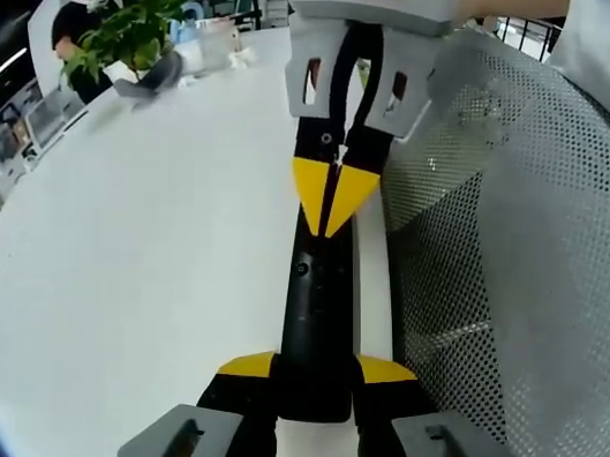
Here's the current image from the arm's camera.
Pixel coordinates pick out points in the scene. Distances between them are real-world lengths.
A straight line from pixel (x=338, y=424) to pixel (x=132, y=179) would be 31.5 centimetres long.
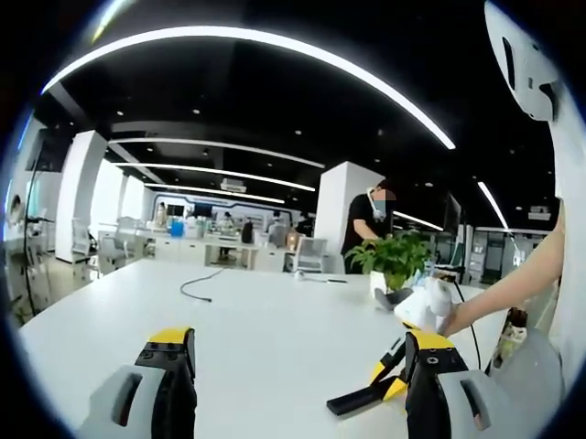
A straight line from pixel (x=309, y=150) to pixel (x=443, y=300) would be 340.7 centimetres long.
